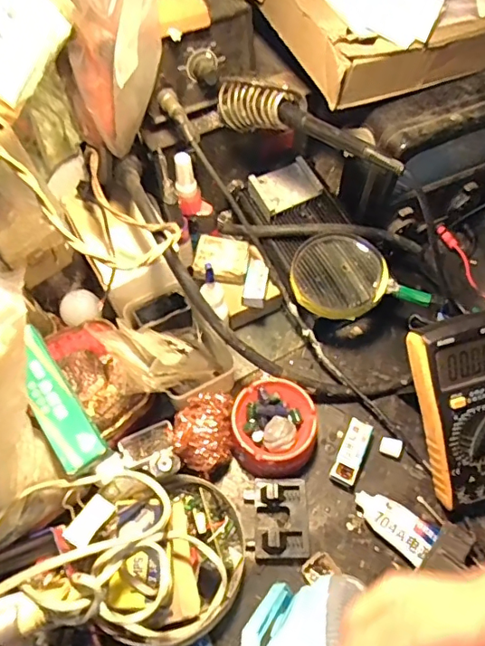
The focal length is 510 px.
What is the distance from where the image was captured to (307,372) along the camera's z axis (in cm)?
53.9

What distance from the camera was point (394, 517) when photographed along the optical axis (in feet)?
1.50

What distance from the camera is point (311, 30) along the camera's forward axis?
17.14 inches

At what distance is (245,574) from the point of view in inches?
17.59

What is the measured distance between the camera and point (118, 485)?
0.47m

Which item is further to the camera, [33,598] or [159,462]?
[159,462]

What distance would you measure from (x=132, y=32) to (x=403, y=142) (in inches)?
9.87

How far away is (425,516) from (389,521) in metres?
0.04

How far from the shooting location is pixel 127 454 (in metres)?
0.50

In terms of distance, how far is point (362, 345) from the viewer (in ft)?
1.84

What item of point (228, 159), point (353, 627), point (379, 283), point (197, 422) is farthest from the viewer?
point (228, 159)

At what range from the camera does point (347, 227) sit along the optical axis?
0.53m

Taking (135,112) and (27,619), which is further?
(135,112)

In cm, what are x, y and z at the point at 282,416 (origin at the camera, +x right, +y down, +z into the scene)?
(3.8, 8.9, 48.3)

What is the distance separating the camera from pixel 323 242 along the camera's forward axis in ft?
1.75

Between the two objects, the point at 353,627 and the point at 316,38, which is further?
the point at 316,38

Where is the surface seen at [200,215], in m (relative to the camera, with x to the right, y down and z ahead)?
(-0.043, -0.110, 0.521)

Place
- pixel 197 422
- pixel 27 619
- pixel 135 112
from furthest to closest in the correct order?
pixel 197 422 → pixel 135 112 → pixel 27 619

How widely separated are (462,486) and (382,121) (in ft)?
1.10

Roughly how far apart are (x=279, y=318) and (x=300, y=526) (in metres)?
0.22

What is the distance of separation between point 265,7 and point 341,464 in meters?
0.44

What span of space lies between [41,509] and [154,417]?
128mm

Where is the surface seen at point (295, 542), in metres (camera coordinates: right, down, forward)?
(0.047, 0.196, 0.454)
